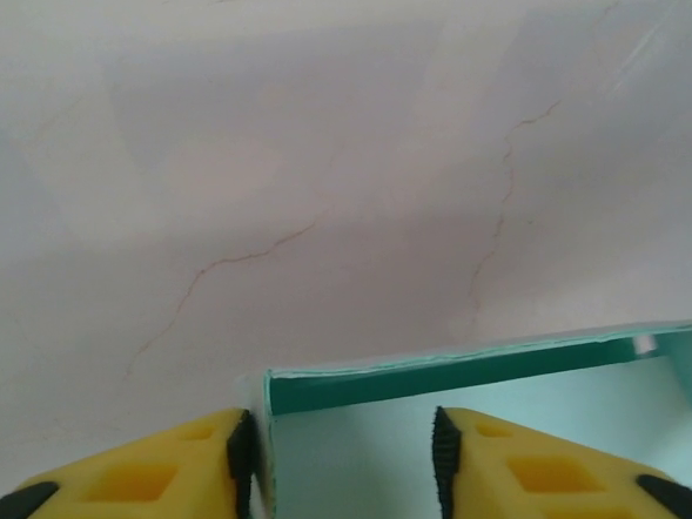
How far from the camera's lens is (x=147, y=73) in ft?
1.012

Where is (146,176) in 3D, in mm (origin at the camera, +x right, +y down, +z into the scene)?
(-119, -49, 273)

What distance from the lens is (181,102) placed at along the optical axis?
302 millimetres

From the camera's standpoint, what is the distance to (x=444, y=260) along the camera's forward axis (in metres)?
0.281

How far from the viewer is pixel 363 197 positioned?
0.291m

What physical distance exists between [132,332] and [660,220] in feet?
1.141

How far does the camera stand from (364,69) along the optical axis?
34.3 centimetres

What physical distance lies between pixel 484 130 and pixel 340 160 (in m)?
0.113

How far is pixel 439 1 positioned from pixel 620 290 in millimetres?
278

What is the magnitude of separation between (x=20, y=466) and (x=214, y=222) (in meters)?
0.148

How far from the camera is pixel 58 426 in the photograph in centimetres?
20.8

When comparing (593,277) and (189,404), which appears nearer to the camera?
(189,404)

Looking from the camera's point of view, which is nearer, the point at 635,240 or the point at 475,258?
the point at 475,258

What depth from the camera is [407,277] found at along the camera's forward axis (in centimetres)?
27.2

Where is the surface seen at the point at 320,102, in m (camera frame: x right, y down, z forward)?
(-0.018, -0.109, 0.322)

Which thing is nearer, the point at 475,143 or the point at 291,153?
the point at 291,153

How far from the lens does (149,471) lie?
0.072 m
